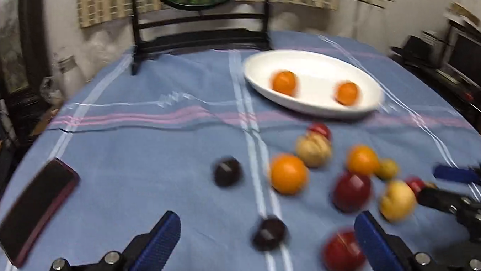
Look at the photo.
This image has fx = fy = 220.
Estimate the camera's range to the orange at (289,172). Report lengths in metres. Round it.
0.20

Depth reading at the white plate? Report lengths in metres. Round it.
0.44

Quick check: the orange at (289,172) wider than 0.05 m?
No.

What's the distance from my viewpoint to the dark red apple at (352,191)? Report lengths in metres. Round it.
0.18

